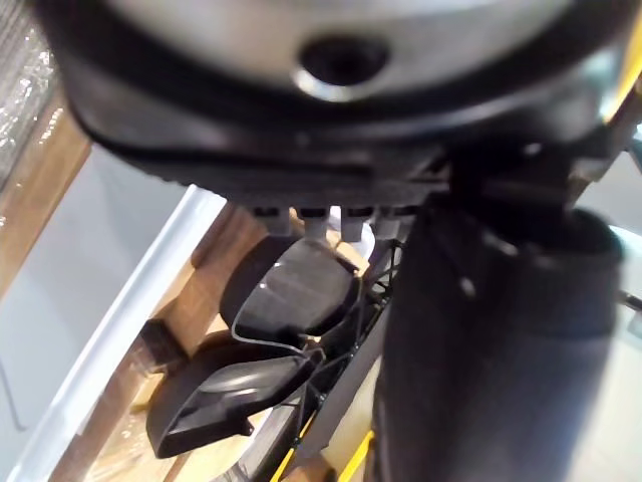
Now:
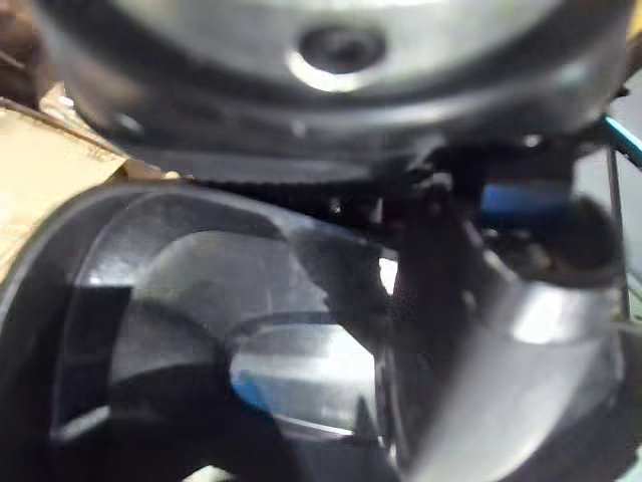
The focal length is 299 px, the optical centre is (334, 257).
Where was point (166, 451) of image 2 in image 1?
out of view
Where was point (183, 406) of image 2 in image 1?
out of view
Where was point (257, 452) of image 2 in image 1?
out of view
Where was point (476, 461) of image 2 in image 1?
out of view
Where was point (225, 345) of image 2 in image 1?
out of view
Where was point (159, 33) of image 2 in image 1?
on the gripper
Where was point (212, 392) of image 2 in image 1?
out of view
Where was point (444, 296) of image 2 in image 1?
on the gripper
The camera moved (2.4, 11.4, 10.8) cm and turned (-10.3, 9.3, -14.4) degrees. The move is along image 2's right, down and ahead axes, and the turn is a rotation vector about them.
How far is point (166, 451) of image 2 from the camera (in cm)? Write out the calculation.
Match in image 1: out of view, so can't triangulate
Depth ≈ 12.5 cm
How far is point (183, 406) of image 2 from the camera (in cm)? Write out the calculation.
Match in image 1: out of view, so can't triangulate
Depth ≈ 12.3 cm
